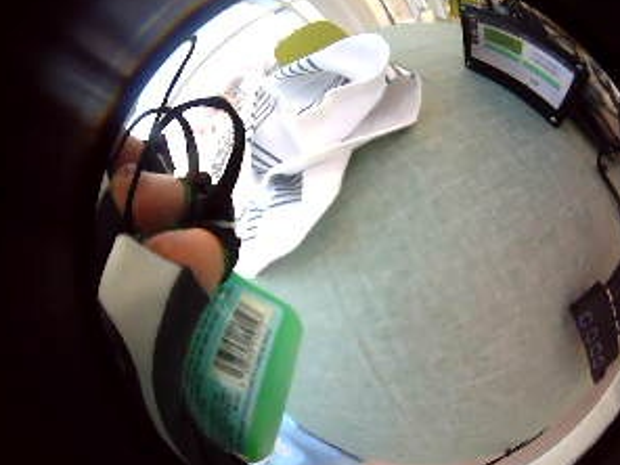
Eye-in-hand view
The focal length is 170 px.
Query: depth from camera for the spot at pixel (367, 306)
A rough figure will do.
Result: 13 cm.
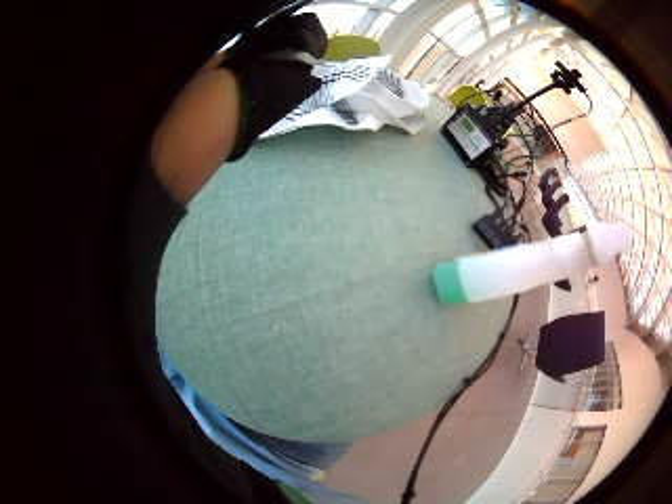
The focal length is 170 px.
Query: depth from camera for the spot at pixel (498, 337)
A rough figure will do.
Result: 25 cm.
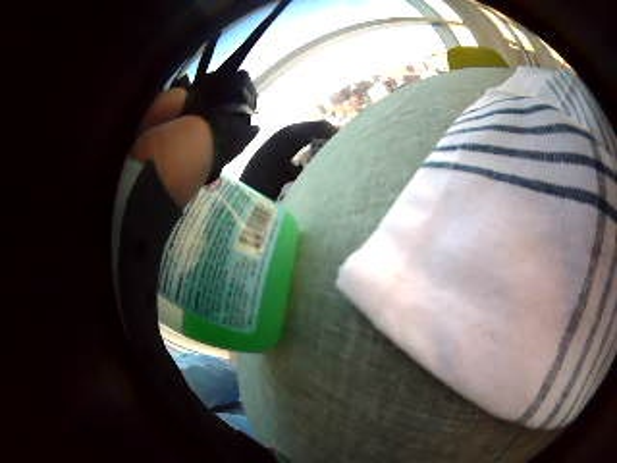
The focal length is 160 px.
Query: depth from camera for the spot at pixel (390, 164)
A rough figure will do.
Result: 10 cm.
